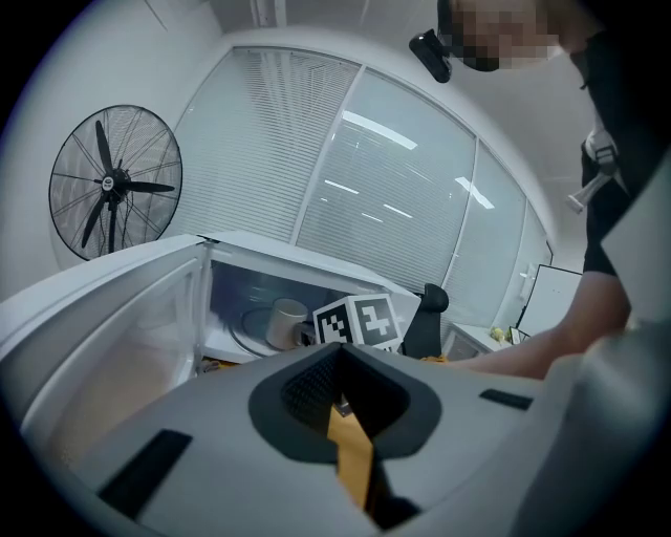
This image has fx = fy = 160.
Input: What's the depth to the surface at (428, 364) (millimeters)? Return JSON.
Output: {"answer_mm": 65}
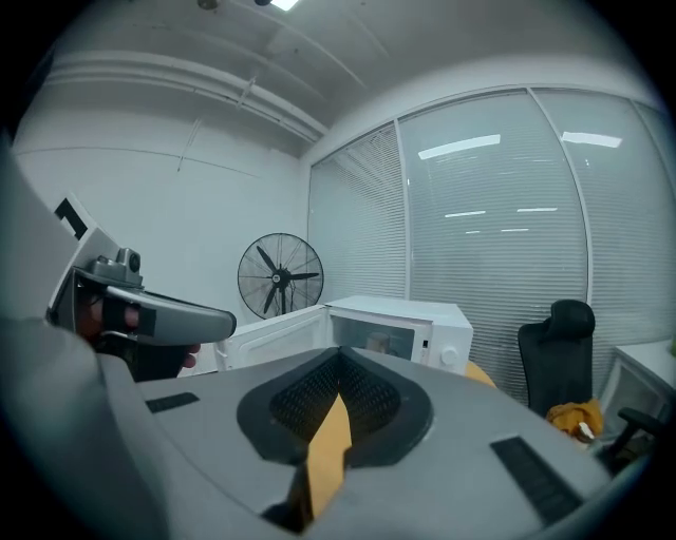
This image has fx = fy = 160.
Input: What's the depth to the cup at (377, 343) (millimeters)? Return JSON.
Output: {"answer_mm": 506}
